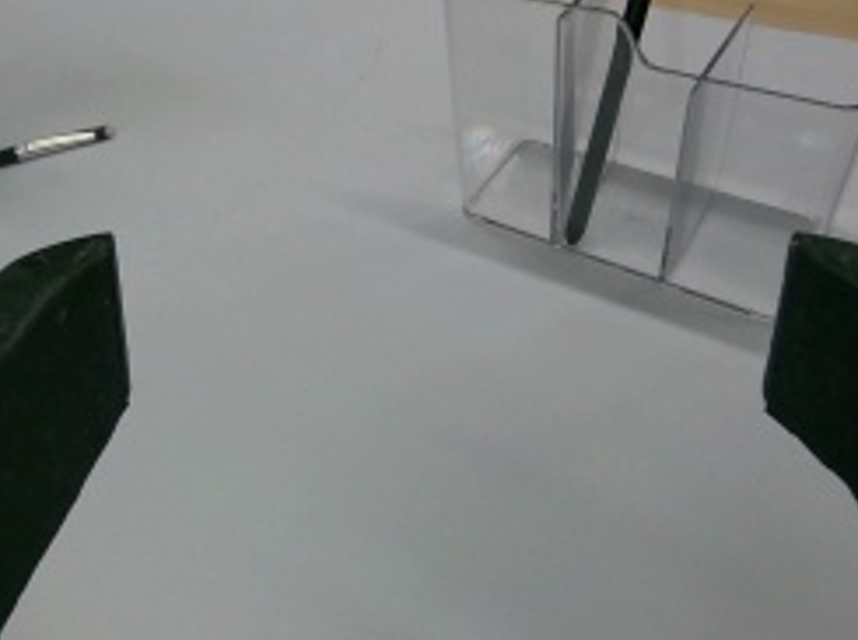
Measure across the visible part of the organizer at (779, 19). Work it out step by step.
Real span ≈ 12.3 cm
Edge pixels: (447, 8), (855, 144)
Span in pixels = √((855 - 447)² + (144 - 8)²) = 430 px
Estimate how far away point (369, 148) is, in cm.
35.3
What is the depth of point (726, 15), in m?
0.26
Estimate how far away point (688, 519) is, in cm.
20.5
